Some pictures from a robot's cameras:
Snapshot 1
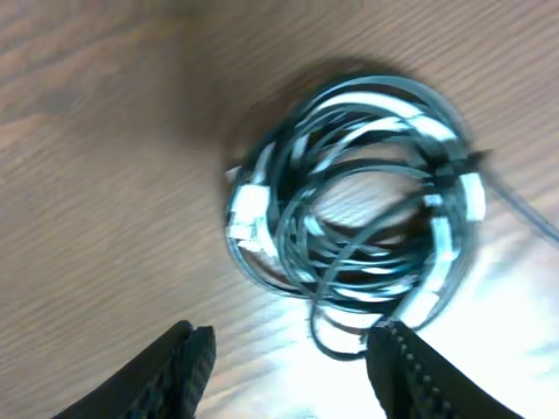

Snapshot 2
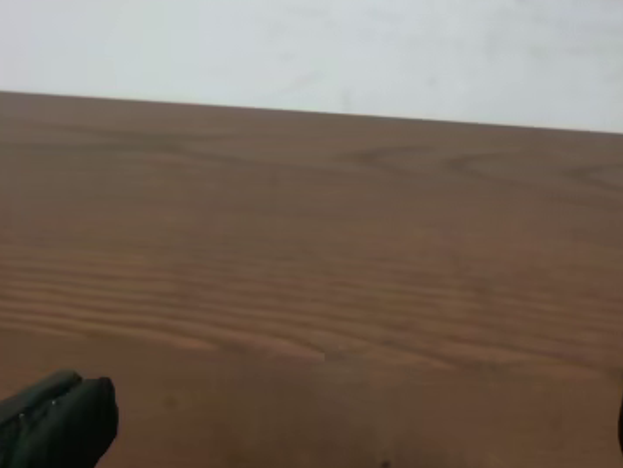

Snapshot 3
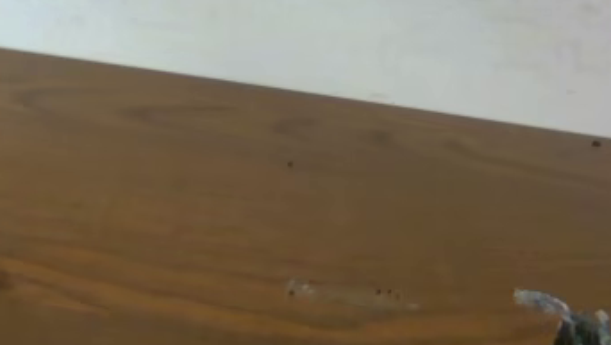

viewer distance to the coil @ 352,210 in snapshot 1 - 7.8 in.
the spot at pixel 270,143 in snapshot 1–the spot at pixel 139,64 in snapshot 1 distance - 3.1 in.
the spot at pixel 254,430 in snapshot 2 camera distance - 11.5 in.
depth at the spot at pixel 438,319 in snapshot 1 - 8.1 in.
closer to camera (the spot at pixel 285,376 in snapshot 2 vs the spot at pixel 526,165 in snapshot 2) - The spot at pixel 285,376 in snapshot 2.
